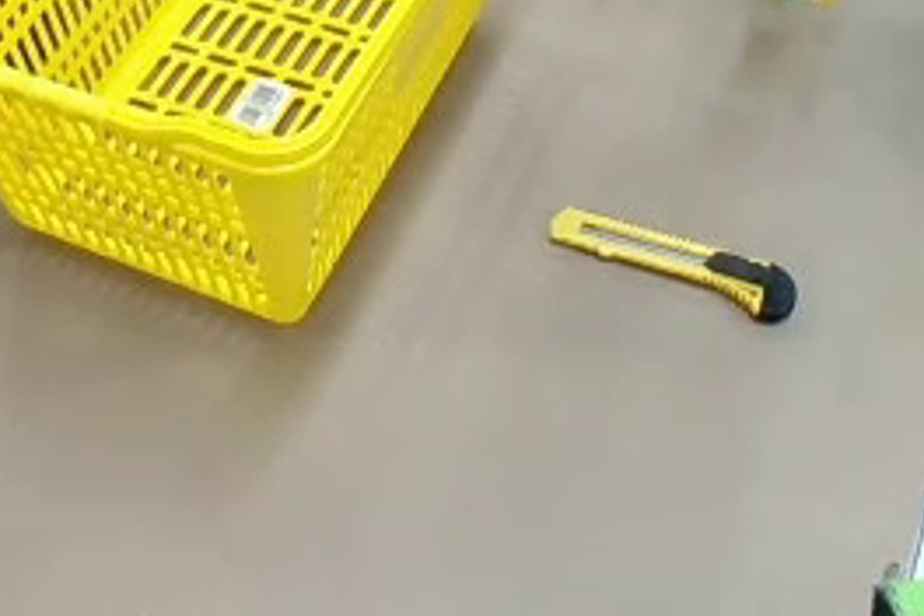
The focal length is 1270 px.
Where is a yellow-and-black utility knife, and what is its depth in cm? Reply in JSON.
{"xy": [750, 285], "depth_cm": 69.3}
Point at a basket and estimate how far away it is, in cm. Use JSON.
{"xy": [183, 15], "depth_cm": 81.3}
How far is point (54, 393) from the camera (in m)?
0.652
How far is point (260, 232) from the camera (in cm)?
57.7
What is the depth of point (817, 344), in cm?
68.3
